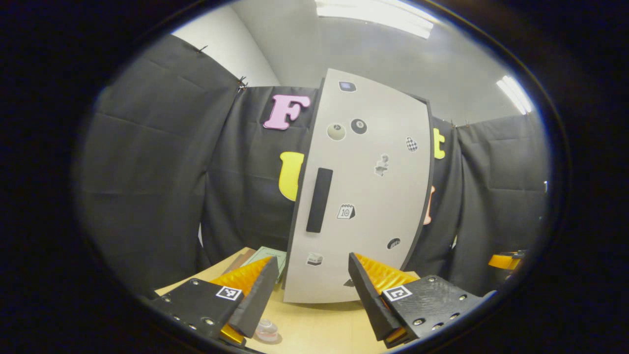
### Say the depth of the calendar sticker at (346,211). Answer in centimeters.
42.4

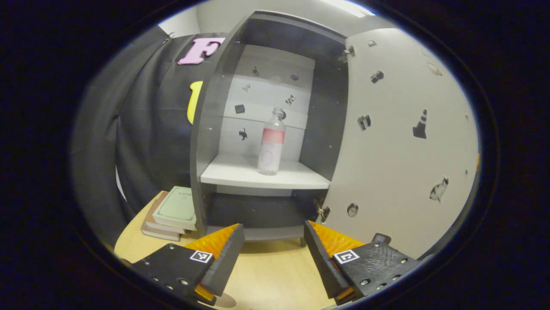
### Say the depth of point (318,204). Answer in centimeters.
42.2

